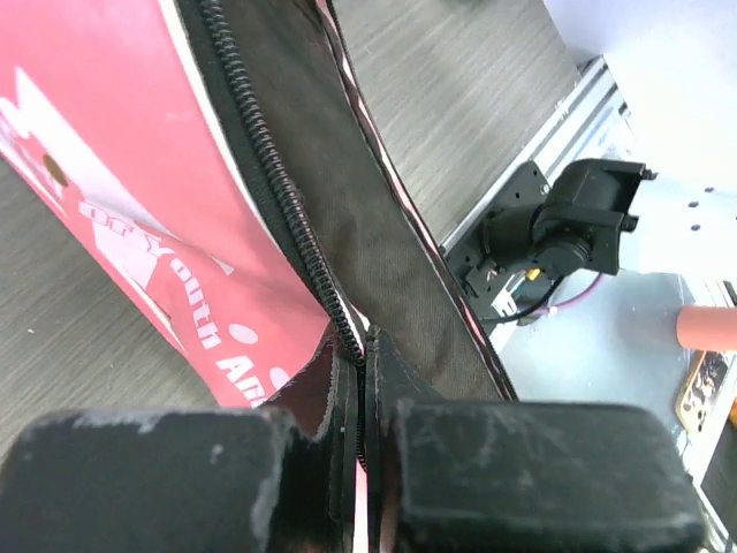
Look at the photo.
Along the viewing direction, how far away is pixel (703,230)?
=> It's 29.9 centimeters away.
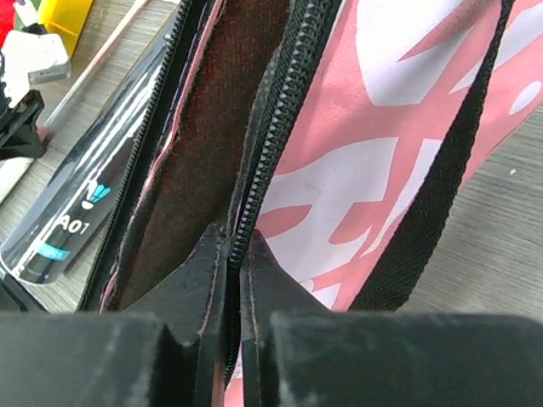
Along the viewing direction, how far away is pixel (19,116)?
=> It's 45.9 centimeters away.
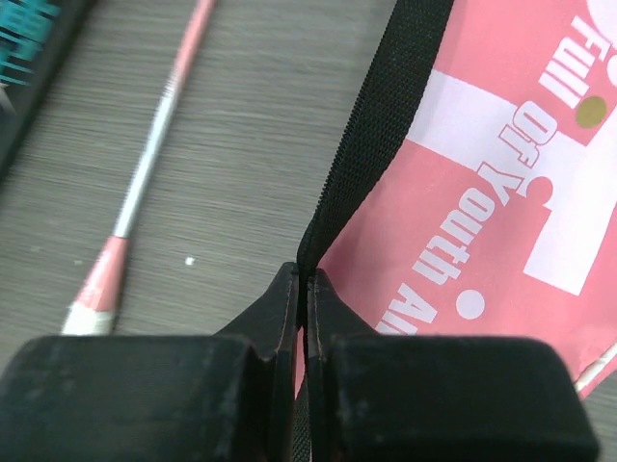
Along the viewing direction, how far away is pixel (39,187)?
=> It's 25.0 centimeters away.
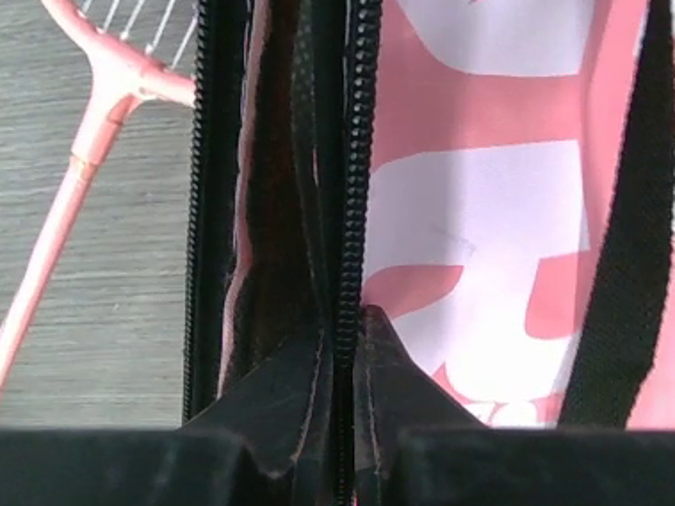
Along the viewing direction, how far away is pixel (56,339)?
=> It's 28.9 centimeters away.
